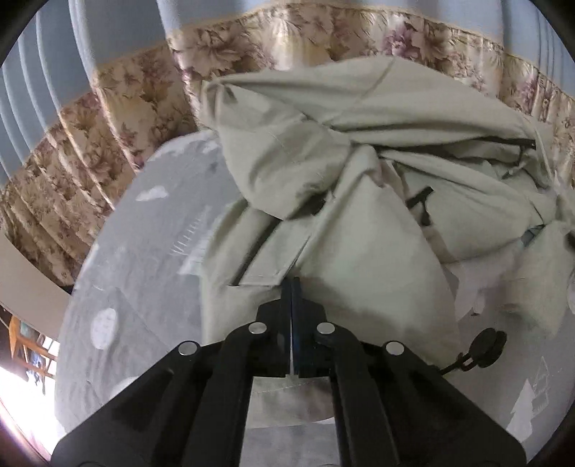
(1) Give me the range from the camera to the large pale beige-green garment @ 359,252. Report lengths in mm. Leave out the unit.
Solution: 129
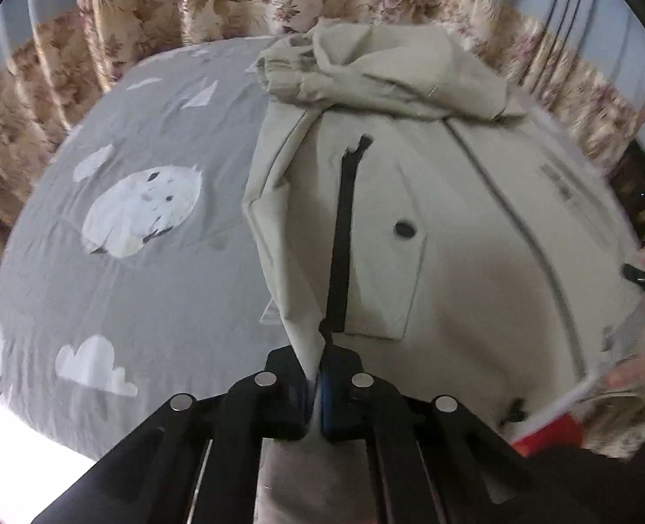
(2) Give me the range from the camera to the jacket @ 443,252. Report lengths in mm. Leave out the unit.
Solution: 179
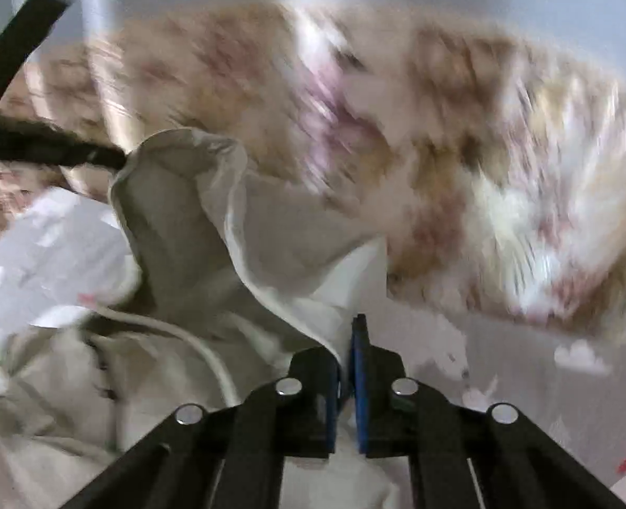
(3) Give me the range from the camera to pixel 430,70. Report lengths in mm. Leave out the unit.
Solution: 235
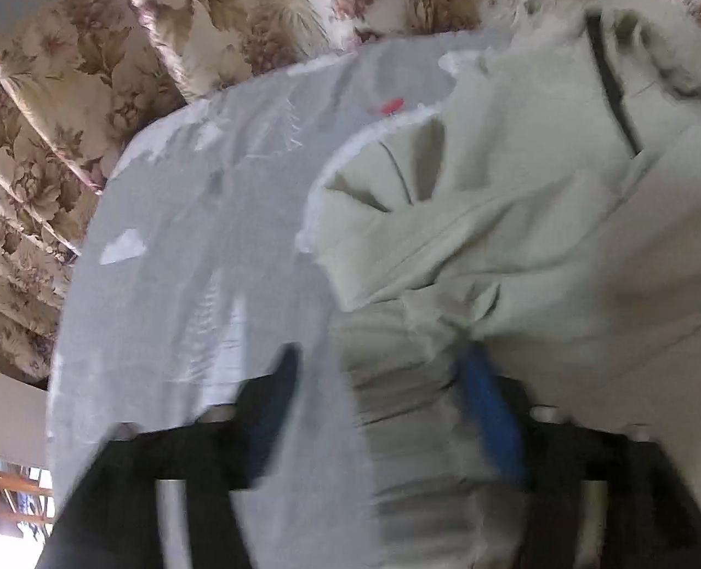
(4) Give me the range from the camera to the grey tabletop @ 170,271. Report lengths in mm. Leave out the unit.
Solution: 225
